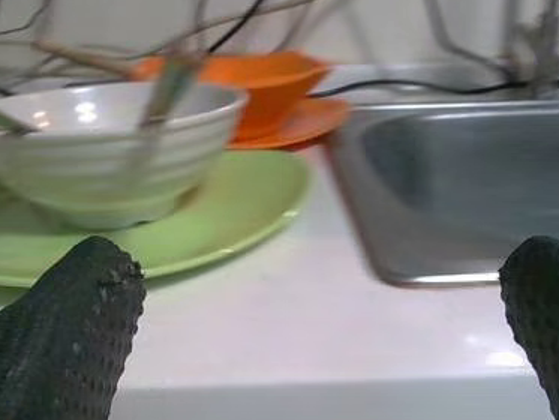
please estimate depth for the spot at (213,120)
Report lengths in centimeters. Reply in plain English. The range from the camera to the spot at (213,120) is 31.7cm.
Give the depth of the spot at (336,239) relative to the camera. Report lengths in centimeters. Reply in plain English. The camera sees the spot at (336,239) at a depth of 33.6cm.
From where this photo was taken, how far away is the spot at (328,228) (centimeters)? Reply in plain English. The picture puts the spot at (328,228) at a depth of 35.0cm.
The spot at (426,116) further away than the spot at (411,369)? Yes or no? yes
Give the depth of the spot at (57,171) relative to the camera. Report lengths in centimeters. Reply in plain English. Relative to the camera, the spot at (57,171) sits at a depth of 29.4cm.
depth of the spot at (412,249)
Report lengths in centimeters. Reply in plain English. The camera is separated from the spot at (412,249) by 31.4cm.
